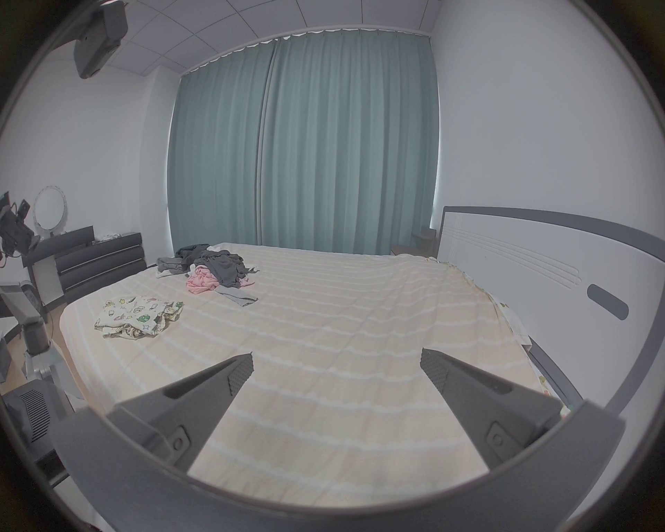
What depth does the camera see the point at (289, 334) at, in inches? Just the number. 20
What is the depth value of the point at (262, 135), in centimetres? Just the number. 150
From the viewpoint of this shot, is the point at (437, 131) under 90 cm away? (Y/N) N
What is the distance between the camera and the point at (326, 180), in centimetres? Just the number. 158
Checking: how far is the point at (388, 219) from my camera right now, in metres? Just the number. 1.65
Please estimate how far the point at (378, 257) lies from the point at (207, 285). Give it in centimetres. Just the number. 110
